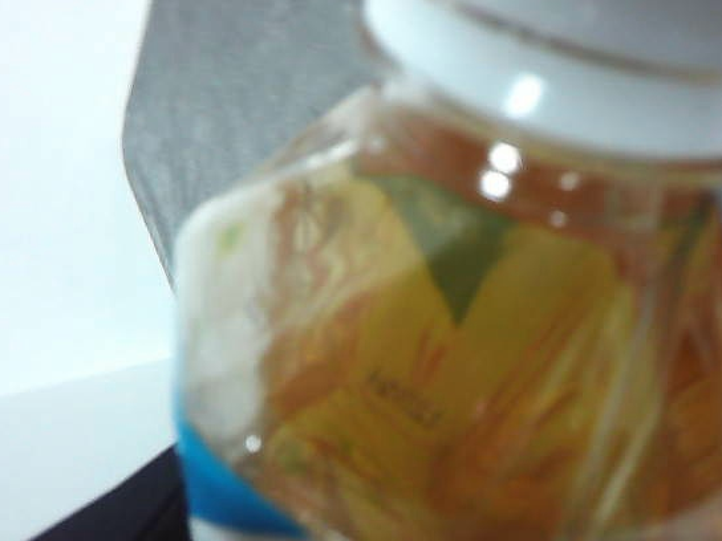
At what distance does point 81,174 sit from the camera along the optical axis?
0.777 meters

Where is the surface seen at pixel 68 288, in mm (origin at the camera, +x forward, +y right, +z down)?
(910, -432, 26)

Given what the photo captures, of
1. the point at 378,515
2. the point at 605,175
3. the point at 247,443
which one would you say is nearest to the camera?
the point at 378,515

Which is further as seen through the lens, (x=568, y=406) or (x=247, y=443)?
(x=568, y=406)

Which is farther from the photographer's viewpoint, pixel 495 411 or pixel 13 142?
pixel 13 142

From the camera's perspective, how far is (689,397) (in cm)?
16.5

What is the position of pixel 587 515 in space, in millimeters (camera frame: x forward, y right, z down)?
(78, 29, 32)

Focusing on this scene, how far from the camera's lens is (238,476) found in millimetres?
103

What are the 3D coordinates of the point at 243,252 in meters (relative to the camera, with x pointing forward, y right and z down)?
(0.185, -0.036, -0.005)

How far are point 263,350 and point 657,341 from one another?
108mm

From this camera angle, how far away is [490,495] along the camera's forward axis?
8.9 cm

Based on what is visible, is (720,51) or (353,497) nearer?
(353,497)

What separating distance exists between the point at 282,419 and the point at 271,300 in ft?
0.217

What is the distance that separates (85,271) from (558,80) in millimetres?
854

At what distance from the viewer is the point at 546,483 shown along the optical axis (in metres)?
0.092

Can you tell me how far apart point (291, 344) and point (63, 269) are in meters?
0.842

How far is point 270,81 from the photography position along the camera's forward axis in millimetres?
477

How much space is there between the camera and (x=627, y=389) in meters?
0.161

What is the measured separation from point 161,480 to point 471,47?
0.574 ft

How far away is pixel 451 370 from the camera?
0.476ft

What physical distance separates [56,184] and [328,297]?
722 millimetres

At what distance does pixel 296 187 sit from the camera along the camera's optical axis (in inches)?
8.25

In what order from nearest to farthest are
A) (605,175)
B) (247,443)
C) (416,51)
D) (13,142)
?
1. (247,443)
2. (605,175)
3. (416,51)
4. (13,142)
